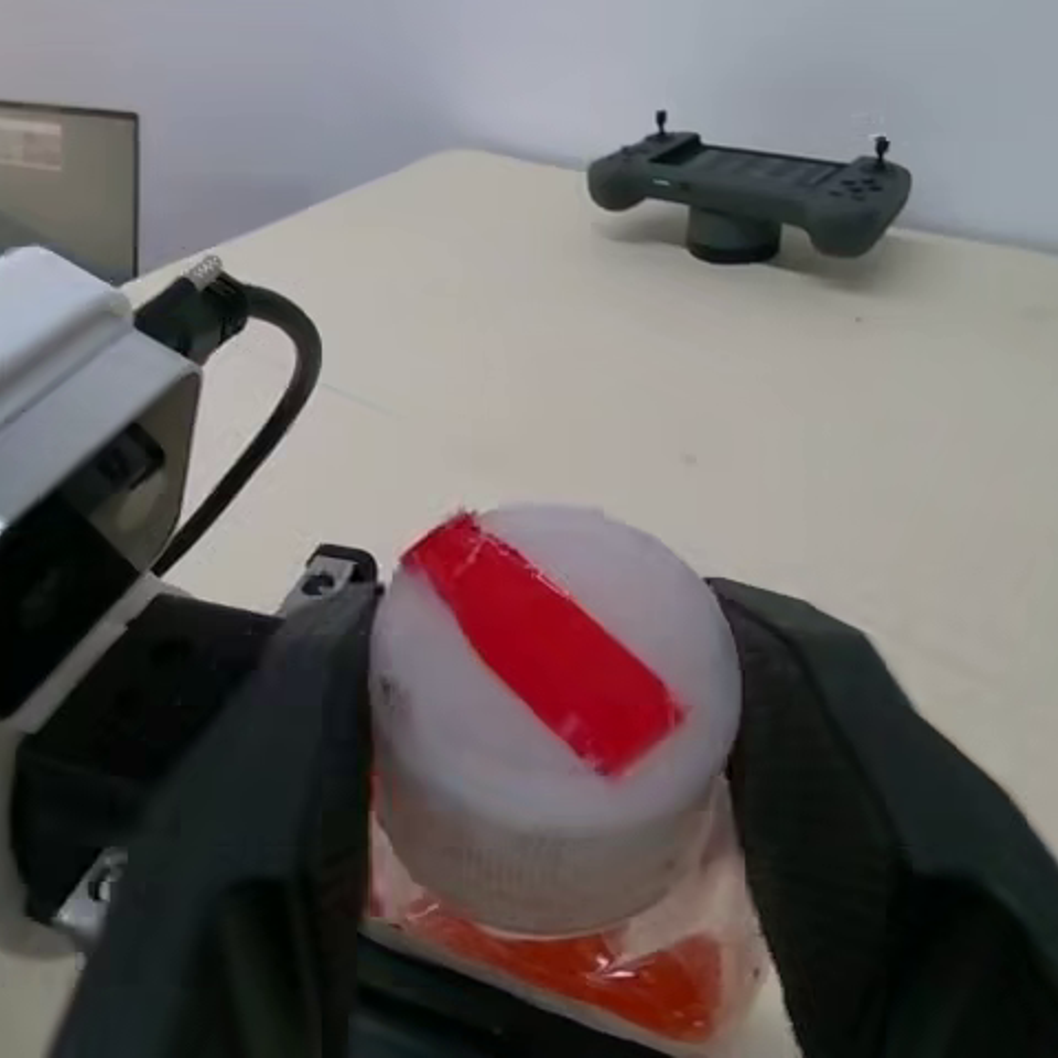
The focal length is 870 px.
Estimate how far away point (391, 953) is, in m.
0.116
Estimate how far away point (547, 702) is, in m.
0.080
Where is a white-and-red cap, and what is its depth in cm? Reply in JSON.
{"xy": [547, 706], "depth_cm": 8.0}
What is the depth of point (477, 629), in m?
0.084
